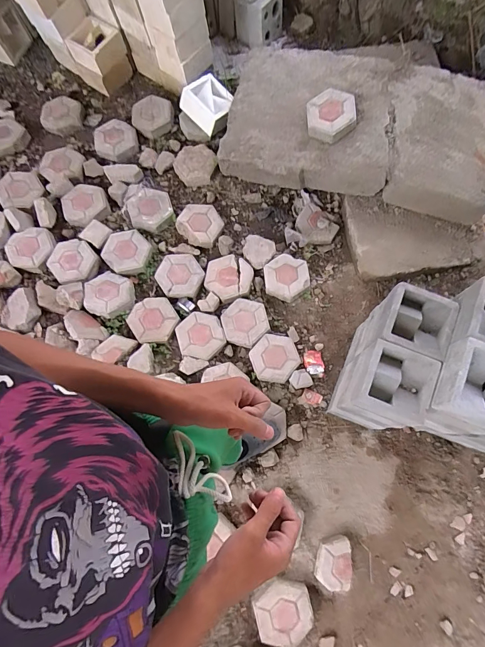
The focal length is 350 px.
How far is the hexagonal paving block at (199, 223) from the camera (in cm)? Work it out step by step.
Edges: (175, 225), (224, 225)
Physical size ~ 22.4 cm
Size in pixels = 224 - 175 = 49 px
Distance = focal length * physical size / size in pixels = 350 * 22.4 / 49 = 160.0 cm
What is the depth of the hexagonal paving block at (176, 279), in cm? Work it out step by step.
Edges: (154, 275), (204, 275)
Physical size ~ 22.3 cm
Size in pixels = 204 - 154 = 50 px
Distance = focal length * physical size / size in pixels = 350 * 22.3 / 50 = 156.1 cm
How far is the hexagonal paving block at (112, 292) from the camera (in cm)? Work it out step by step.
Edges: (83, 297), (135, 297)
Physical size ~ 22.4 cm
Size in pixels = 135 - 83 = 52 px
Distance = focal length * physical size / size in pixels = 350 * 22.4 / 52 = 150.8 cm
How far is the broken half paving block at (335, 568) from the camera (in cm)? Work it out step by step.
Edges: (339, 535), (339, 594)
Physical size ~ 21.4 cm
Size in pixels = 594 - 535 = 59 px
Distance = focal length * physical size / size in pixels = 350 * 21.4 / 59 = 126.9 cm
